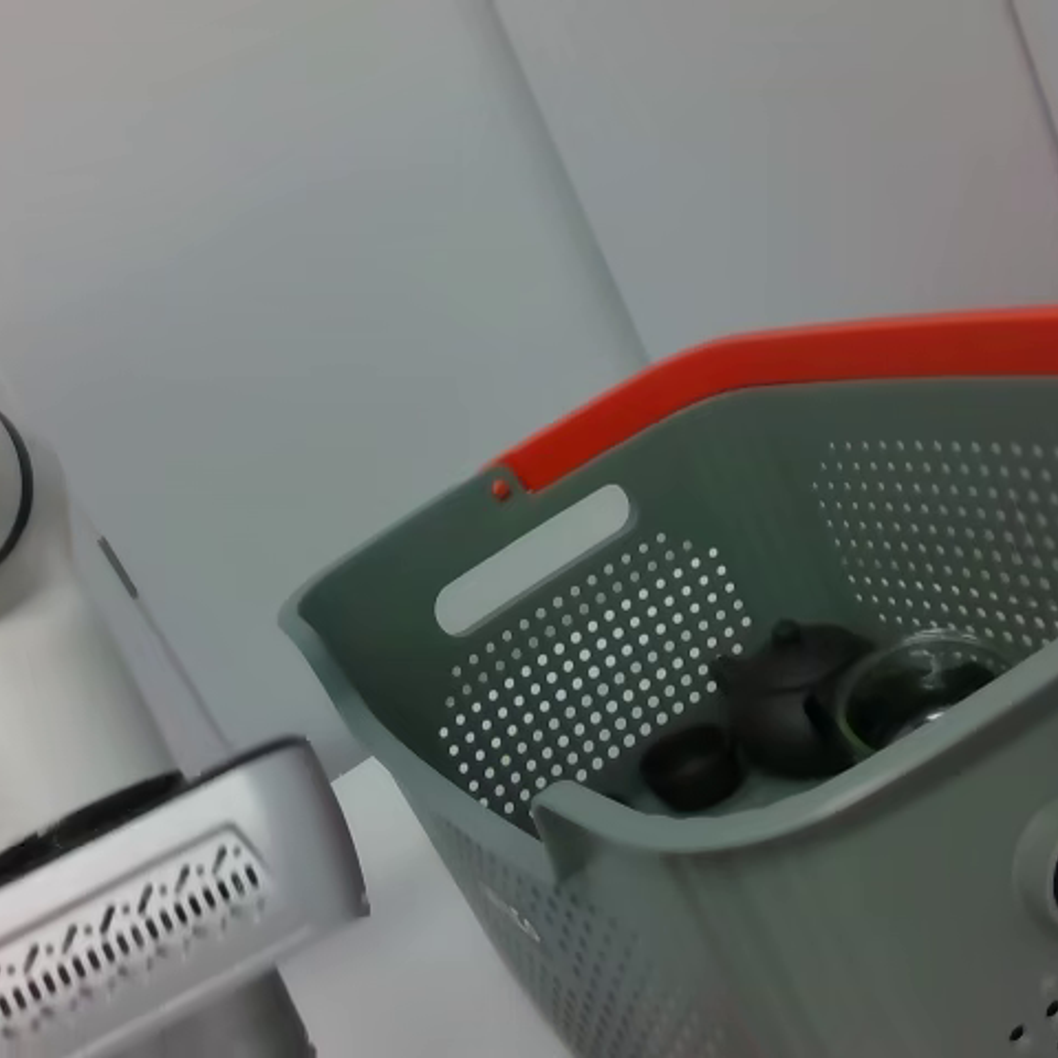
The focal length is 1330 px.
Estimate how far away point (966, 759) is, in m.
0.27
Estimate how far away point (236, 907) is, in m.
0.32
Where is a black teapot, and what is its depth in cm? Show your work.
Pixel: (779, 688)
Opposite edges: (771, 769), (799, 624)
Size in pixels = sqrt((799 - 771)^2 + (769 - 624)^2) = 148 px
Real size ≈ 6.8 cm
Depth = focal length * real size / size in pixels = 1330 * 6.8 / 148 = 61.1 cm
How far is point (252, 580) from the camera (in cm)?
84.0
